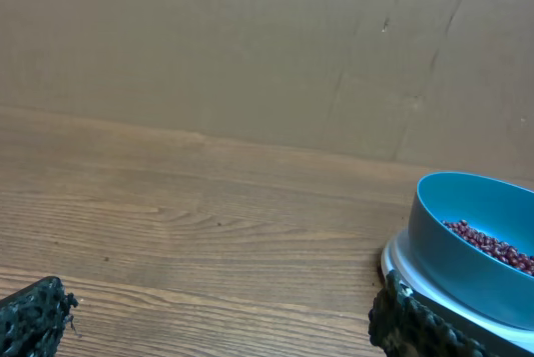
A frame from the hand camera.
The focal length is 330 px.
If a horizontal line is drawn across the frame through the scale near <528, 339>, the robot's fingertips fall above it.
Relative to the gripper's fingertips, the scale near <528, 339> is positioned 25 cm right, 16 cm down and 11 cm forward.
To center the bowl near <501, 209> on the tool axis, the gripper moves 29 cm right and 11 cm down.
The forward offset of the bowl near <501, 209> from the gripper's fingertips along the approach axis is 23 cm.
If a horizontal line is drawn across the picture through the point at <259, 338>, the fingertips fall above it.
